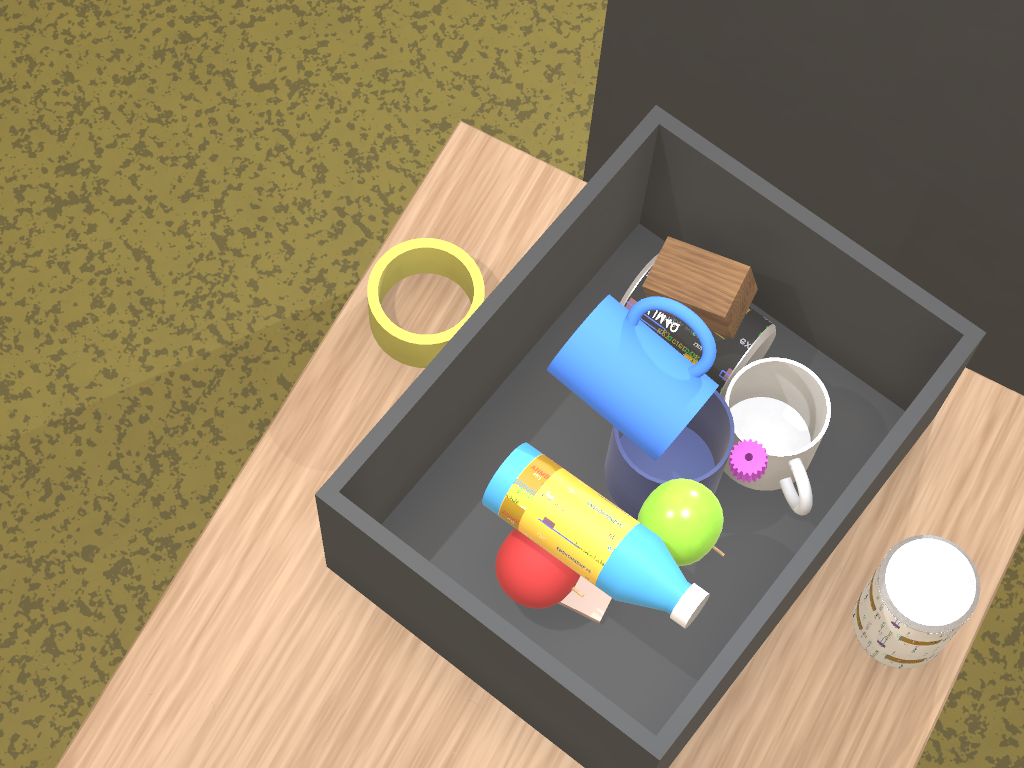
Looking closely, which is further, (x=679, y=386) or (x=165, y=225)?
(x=165, y=225)

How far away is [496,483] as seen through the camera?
1.487m

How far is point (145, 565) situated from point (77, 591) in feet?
0.265

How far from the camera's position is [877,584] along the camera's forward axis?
1.516m

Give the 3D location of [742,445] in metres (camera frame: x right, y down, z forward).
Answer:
(0.171, 0.046, 1.553)

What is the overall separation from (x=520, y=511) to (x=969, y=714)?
1.032 metres

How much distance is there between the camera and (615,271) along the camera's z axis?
1.713 metres

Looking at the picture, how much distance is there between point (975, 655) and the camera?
2364mm

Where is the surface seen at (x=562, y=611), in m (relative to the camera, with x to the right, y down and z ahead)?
(0.039, 0.175, 1.602)

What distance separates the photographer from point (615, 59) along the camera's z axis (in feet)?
7.374

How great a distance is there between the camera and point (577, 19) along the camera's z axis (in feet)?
8.738

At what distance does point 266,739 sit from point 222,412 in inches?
36.53

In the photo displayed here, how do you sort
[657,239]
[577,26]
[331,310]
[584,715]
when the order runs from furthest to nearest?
[577,26] → [331,310] → [657,239] → [584,715]

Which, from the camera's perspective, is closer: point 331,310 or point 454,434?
point 454,434

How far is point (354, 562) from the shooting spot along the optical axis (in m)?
1.538

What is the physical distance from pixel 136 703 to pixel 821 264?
0.612 metres

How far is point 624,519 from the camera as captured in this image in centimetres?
147.7
